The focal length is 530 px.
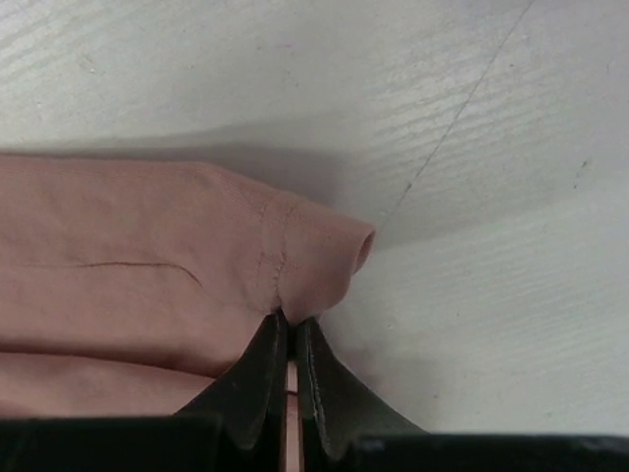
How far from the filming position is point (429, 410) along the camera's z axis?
0.649ft

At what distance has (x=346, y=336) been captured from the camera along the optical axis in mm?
179

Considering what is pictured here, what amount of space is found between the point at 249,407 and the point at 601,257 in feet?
0.425

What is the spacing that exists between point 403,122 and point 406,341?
0.250 ft

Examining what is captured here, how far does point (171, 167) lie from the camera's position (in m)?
0.145

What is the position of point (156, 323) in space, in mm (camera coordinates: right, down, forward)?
(-49, 27, 164)

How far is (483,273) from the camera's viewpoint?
0.168 m

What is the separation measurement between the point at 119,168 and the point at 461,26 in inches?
3.76

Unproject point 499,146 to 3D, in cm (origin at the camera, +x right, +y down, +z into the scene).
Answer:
(5.0, -2.4, 14.7)

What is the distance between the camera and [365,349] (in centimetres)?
18.3

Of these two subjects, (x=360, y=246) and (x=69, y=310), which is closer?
(x=360, y=246)

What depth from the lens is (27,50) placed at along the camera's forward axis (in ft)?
0.438

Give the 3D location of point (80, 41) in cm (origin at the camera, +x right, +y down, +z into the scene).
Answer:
(-5.8, -4.8, 13.2)

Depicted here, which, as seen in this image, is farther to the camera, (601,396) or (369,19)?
(601,396)

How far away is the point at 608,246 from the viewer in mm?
163

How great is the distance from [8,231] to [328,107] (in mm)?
97

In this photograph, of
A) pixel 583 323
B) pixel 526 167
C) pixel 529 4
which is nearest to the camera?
pixel 529 4

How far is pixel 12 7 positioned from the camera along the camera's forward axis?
12.8 cm

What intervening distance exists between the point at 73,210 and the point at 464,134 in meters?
0.110

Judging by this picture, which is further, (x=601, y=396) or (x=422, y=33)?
(x=601, y=396)

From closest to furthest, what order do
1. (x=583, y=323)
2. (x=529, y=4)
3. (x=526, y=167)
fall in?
(x=529, y=4)
(x=526, y=167)
(x=583, y=323)

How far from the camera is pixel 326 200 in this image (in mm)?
155

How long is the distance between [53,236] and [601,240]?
6.36 inches
